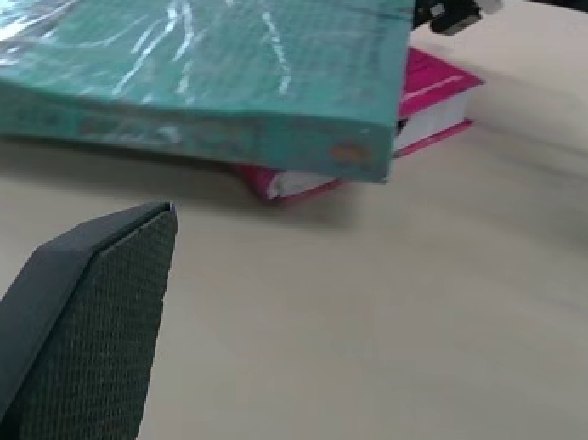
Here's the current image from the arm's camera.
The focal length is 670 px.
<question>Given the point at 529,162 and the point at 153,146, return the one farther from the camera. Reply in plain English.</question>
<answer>The point at 529,162, it's more distant.</answer>
